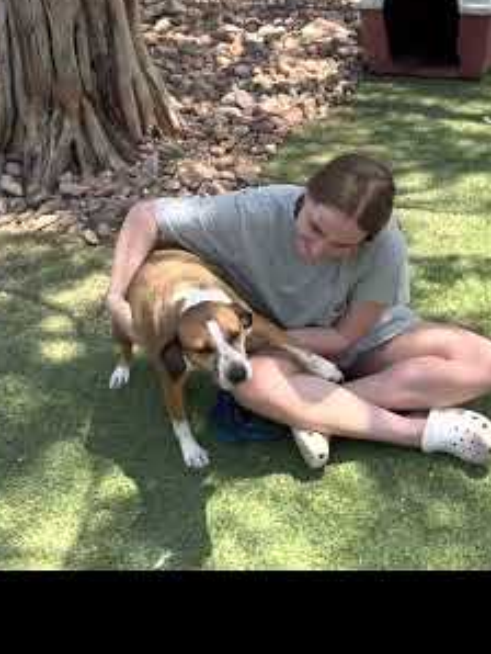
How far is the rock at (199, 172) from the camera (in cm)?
466.4
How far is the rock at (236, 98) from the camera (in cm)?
552.3
